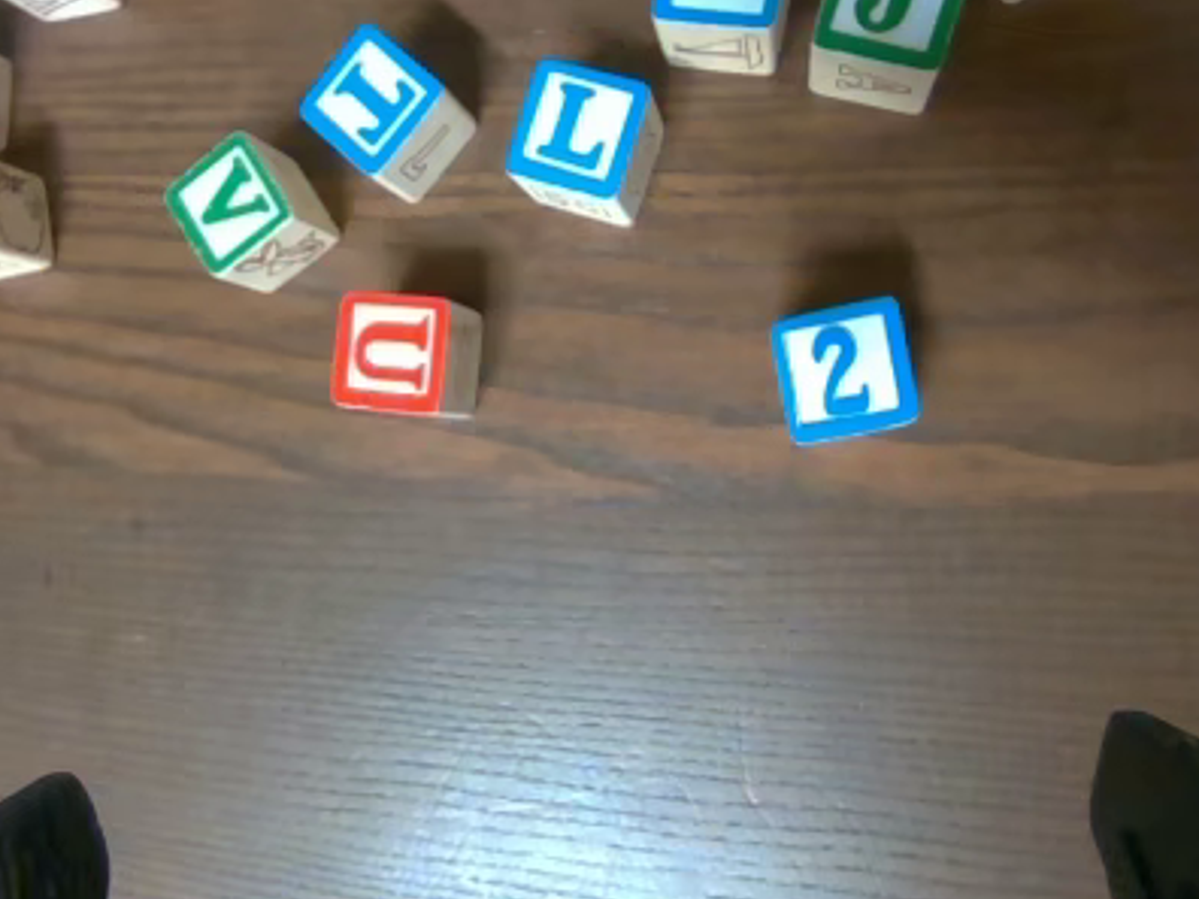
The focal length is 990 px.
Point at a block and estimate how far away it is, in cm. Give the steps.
Pixel: (386, 113)
Edge pixels: (330, 67), (450, 165)
Apparent span = √((450 − 330)² + (165 − 67)²) = 155 px
Physical span ≈ 4.0 cm
Depth = focal length × physical span / apparent span = 990 × 4.0 / 155 = 25.5 cm
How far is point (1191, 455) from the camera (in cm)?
24.0
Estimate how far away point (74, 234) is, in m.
0.31
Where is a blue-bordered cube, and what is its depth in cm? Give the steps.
Pixel: (846, 367)
Edge pixels: (782, 386), (909, 358)
Apparent span = √((909 − 782)² + (386 − 358)²) = 130 px
Physical span ≈ 2.9 cm
Depth = focal length × physical span / apparent span = 990 × 2.9 / 130 = 22.1 cm
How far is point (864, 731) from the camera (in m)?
0.26
